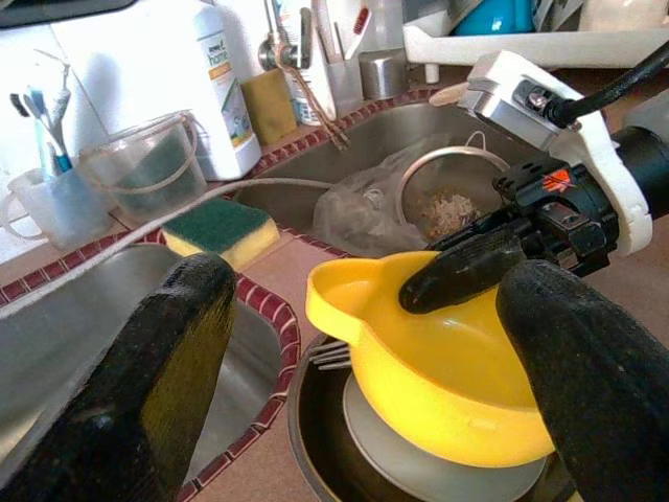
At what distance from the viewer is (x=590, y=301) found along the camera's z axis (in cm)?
7.4

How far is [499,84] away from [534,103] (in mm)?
17

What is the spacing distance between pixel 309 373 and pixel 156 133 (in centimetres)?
33.1

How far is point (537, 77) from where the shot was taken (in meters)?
0.178

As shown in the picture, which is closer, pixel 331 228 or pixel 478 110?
pixel 478 110

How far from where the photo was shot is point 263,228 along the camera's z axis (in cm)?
37.7

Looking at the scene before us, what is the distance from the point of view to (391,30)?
675 millimetres

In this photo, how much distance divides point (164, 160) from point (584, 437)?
445 mm

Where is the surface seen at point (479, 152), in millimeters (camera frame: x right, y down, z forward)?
(202, -136, 595)

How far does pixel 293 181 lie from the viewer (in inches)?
22.11

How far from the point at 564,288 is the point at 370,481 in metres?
0.138

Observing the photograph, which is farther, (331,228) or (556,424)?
(331,228)

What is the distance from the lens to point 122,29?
0.476 metres

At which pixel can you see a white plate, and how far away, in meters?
(417, 470), 0.175 meters

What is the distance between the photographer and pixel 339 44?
0.684 metres

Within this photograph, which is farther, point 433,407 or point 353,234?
point 353,234

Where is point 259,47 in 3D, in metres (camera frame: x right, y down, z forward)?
(-0.109, -0.284, 0.594)

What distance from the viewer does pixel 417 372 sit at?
0.470 ft
